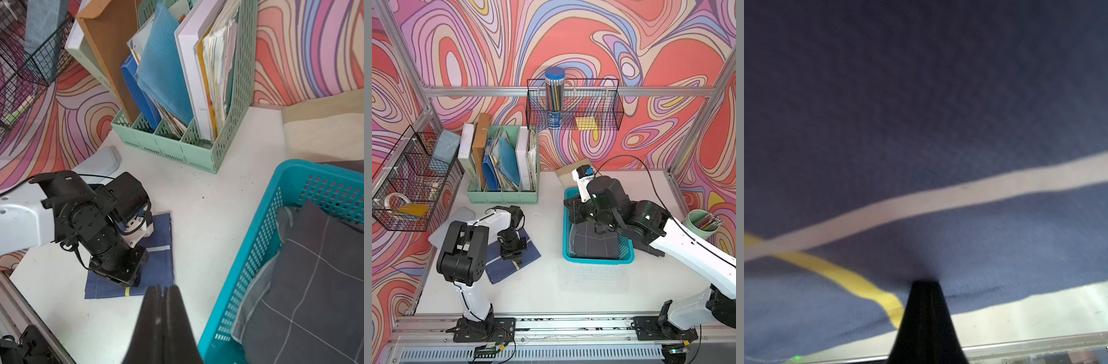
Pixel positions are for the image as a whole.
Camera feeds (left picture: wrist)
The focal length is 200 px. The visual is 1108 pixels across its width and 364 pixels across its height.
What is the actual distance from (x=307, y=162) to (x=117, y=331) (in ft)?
1.530

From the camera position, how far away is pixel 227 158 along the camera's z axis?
0.538m

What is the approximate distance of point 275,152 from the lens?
514 millimetres

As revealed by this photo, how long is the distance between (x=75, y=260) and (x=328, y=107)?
0.704 metres

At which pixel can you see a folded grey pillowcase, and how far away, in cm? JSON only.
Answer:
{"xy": [342, 283], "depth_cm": 32.2}

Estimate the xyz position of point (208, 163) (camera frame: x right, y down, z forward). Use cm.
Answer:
(6.0, -4.1, 49.2)

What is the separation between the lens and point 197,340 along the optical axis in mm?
369

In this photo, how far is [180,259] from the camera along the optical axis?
0.443 metres

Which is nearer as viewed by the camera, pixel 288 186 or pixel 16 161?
pixel 288 186

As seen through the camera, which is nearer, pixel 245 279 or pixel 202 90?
pixel 245 279

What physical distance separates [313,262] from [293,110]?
36.2 cm

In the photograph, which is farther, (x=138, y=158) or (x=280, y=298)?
(x=138, y=158)

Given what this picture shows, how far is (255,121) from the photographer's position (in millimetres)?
575

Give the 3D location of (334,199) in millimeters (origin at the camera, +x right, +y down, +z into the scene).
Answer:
(261, 29, 373)

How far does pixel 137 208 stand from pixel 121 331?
24.6 centimetres

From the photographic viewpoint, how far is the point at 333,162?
1.475 feet

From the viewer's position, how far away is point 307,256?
0.335 m

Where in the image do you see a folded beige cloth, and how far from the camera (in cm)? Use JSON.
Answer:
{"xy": [342, 132], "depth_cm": 47.4}

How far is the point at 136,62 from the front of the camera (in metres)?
0.448
